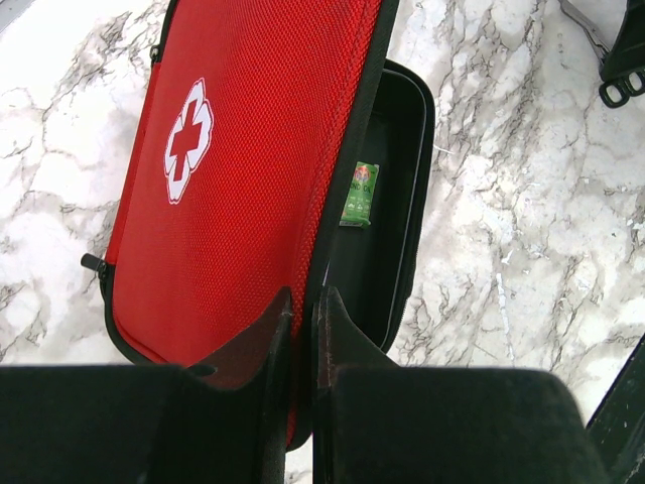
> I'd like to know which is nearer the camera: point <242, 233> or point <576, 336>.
point <242, 233>
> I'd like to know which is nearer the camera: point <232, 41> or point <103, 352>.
point <232, 41>
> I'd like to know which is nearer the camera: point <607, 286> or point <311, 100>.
point <311, 100>
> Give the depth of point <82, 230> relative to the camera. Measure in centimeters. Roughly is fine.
37 cm
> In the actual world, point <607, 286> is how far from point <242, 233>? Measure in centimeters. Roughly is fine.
44 cm
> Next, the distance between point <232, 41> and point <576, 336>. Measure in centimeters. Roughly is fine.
44 cm
